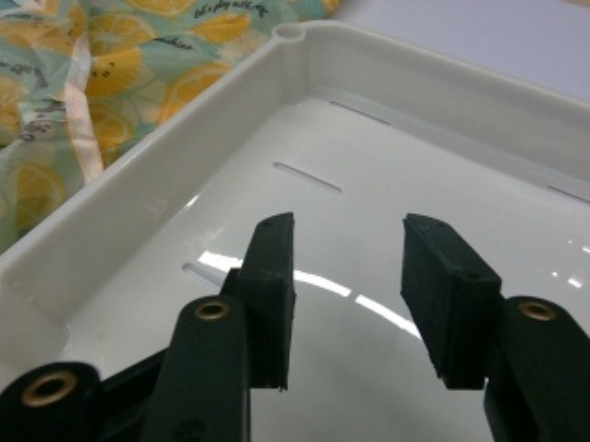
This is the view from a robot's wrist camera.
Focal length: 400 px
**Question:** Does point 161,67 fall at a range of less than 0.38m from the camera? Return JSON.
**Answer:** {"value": true}

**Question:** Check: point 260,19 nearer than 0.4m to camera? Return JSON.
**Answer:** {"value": true}

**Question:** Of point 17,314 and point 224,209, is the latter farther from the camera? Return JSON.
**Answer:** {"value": true}

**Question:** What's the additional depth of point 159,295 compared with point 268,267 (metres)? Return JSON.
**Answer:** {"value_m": 0.073}

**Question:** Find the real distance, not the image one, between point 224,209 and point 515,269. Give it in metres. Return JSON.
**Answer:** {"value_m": 0.123}

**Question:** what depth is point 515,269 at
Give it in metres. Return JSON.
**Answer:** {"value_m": 0.158}

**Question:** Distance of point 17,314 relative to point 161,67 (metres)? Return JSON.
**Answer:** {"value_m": 0.114}

